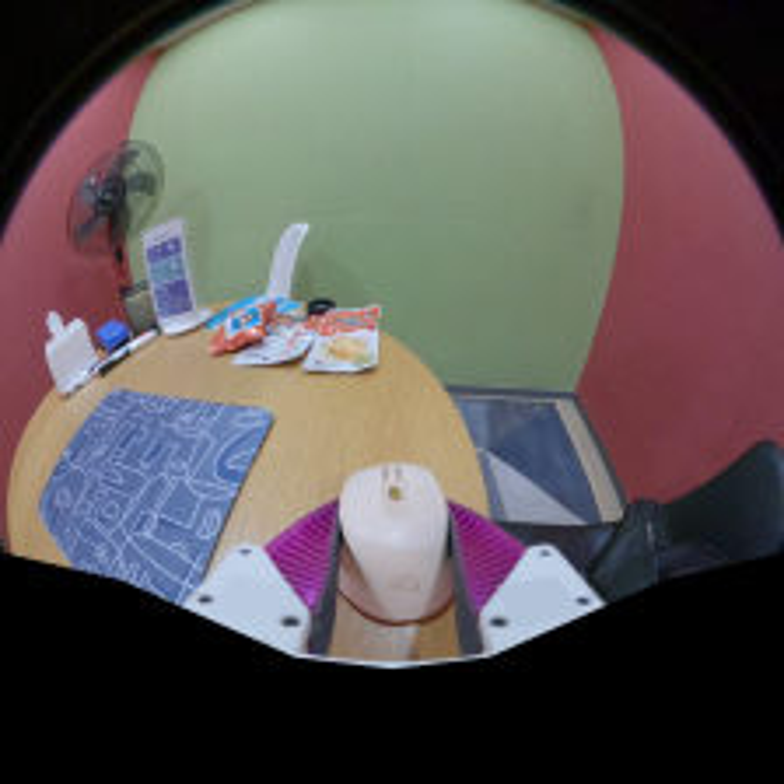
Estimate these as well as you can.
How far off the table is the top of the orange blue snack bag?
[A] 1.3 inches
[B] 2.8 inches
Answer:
A
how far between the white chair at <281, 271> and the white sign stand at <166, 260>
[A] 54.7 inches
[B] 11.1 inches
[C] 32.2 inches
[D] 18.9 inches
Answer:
D
